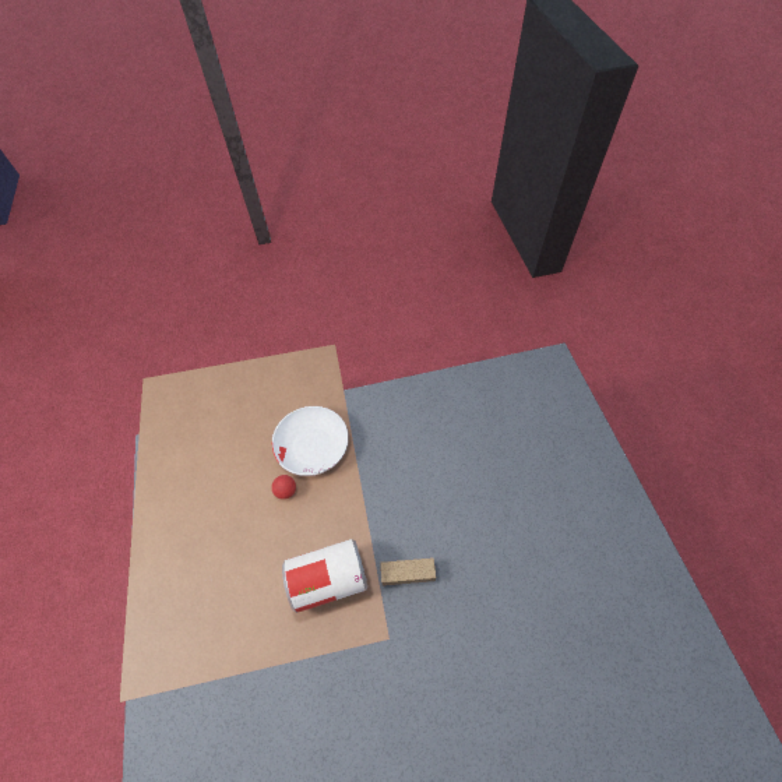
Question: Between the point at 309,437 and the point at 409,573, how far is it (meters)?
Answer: 0.292

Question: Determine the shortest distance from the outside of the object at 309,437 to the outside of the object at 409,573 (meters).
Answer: 0.171

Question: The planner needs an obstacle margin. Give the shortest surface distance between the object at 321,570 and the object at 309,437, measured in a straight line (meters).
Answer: 0.123

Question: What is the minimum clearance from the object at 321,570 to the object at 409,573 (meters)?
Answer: 0.020

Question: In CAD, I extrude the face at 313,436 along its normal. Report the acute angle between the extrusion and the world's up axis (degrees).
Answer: 1

